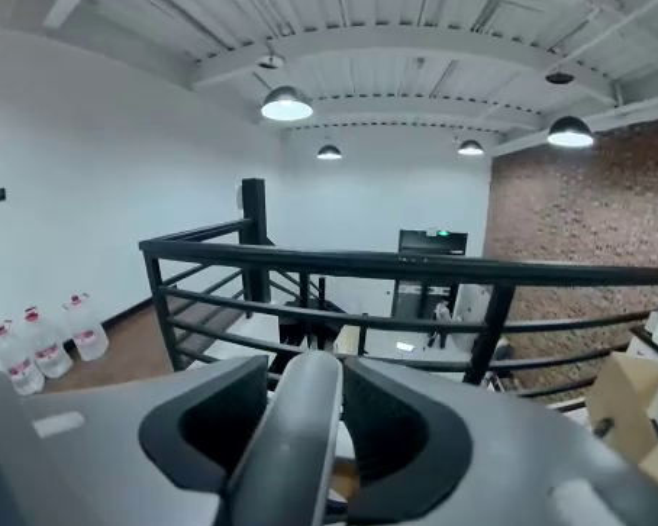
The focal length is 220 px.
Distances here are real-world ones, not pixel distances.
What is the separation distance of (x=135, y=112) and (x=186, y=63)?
1086mm

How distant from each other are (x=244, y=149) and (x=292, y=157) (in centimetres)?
220.6

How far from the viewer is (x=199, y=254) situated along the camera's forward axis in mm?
746

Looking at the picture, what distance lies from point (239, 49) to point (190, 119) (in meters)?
1.088

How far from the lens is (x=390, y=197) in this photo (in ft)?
18.088

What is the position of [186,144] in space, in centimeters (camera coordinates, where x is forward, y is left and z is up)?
(221.5, 179.9, 151.3)

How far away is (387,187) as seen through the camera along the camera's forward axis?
543.9 centimetres

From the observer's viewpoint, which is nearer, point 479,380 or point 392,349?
point 479,380

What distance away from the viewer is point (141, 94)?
1.413 meters

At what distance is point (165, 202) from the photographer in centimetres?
209.8

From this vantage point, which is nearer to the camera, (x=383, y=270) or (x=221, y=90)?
(x=383, y=270)

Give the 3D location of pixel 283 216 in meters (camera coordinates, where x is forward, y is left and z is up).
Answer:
(5.756, 1.235, 1.262)

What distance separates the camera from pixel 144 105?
1.489m

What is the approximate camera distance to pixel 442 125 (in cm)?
465.0

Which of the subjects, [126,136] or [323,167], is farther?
[323,167]

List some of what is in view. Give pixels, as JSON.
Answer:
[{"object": "grey handle", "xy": [283, 478]}]

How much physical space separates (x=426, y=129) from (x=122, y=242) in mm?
6429

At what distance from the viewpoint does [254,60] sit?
1.812m
